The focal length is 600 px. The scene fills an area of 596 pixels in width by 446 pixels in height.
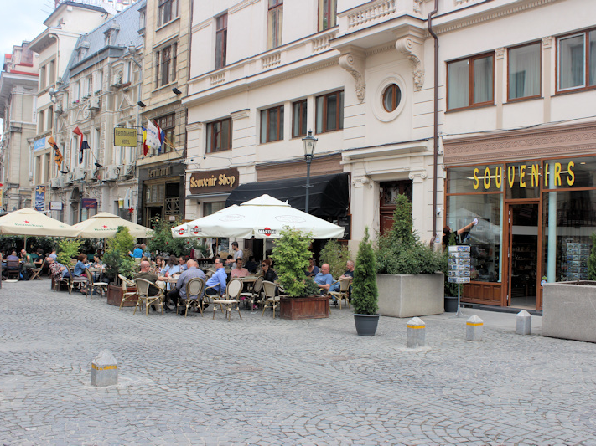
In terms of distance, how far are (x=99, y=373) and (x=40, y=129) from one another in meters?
48.1

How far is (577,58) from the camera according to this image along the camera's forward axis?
13730 millimetres

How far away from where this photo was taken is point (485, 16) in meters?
15.3

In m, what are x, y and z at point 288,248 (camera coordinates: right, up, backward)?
(-0.20, -0.55, -13.20)

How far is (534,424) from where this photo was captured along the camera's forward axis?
225 inches

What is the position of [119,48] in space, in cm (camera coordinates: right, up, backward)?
(-1039, 1020, -3536)

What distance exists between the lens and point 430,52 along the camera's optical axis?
16.7 metres

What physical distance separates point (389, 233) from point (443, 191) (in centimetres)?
239

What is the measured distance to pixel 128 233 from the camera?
23354 millimetres

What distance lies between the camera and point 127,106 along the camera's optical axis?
33.2 meters

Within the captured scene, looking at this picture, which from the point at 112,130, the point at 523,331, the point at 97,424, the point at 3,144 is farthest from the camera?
the point at 3,144

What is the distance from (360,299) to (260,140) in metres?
13.5

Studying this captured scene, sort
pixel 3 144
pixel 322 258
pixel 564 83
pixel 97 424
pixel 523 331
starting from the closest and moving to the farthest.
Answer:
pixel 97 424, pixel 523 331, pixel 564 83, pixel 322 258, pixel 3 144

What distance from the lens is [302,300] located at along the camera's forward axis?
13.3 metres

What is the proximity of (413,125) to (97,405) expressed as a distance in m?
12.8

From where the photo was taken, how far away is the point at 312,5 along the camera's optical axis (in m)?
20.7

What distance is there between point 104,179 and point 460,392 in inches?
1236

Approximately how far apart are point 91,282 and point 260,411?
526 inches

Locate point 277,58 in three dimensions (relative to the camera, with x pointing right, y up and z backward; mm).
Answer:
(-767, 6036, -22166)

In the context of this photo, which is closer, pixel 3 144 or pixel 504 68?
pixel 504 68

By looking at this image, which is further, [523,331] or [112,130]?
[112,130]

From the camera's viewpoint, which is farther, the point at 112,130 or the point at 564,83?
the point at 112,130

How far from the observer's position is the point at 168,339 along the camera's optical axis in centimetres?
1062
